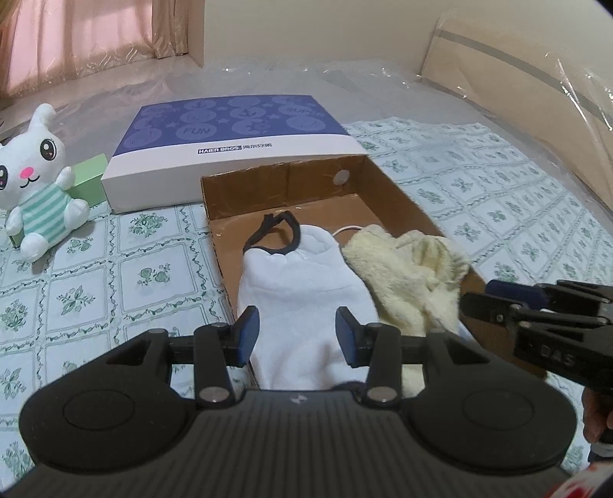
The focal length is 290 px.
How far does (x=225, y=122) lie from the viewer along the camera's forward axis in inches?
16.04

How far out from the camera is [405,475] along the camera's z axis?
0.035m

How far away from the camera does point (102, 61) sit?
3.773 feet

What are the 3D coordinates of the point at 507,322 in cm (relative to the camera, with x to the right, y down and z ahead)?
(12.5, 4.7, 13.3)

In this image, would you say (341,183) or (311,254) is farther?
(341,183)

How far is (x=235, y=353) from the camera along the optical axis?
0.096 metres

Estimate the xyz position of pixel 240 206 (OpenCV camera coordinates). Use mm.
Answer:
(-70, -44, 335)

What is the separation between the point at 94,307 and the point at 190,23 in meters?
1.524

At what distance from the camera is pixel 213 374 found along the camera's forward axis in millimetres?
67

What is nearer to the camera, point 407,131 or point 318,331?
point 318,331

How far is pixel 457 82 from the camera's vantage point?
118.3 centimetres

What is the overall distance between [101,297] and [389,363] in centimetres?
28.7

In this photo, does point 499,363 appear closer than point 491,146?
Yes

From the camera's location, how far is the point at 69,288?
9.43 inches

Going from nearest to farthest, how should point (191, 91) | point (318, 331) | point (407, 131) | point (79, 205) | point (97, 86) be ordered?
1. point (318, 331)
2. point (79, 205)
3. point (407, 131)
4. point (191, 91)
5. point (97, 86)

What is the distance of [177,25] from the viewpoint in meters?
1.185

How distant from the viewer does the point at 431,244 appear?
251 millimetres

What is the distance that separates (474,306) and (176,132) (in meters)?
0.422

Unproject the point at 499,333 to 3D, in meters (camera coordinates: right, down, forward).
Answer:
(0.182, 0.082, 0.205)

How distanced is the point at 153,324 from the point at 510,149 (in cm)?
104.2

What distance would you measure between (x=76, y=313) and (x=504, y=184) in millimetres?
764

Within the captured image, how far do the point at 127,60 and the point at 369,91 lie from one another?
147.4 centimetres

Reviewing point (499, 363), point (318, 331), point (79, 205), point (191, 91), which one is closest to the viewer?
point (499, 363)
